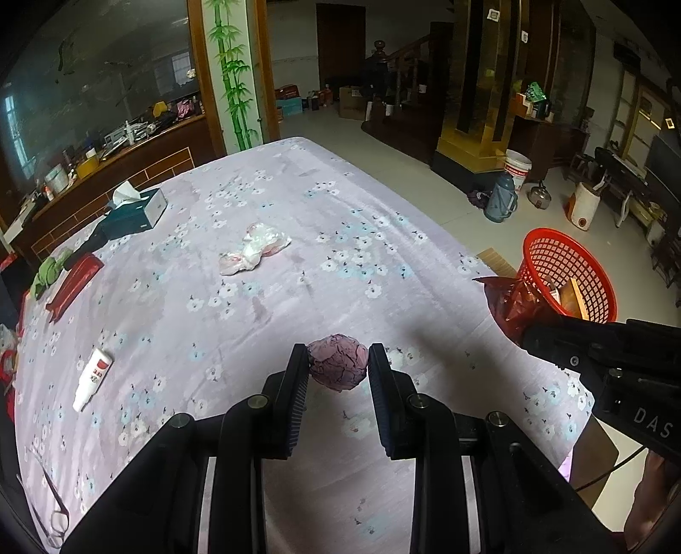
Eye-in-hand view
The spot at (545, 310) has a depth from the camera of 0.113 m.
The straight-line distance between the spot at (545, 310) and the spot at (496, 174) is 2.279 m.
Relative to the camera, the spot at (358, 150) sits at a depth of 2.441 m.
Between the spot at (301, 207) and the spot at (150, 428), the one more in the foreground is the spot at (150, 428).
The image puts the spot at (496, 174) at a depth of 1.791 m.
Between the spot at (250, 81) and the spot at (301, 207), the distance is 0.963 m.
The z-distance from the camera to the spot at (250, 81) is 0.874 m.
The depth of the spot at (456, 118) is 1.605 m.
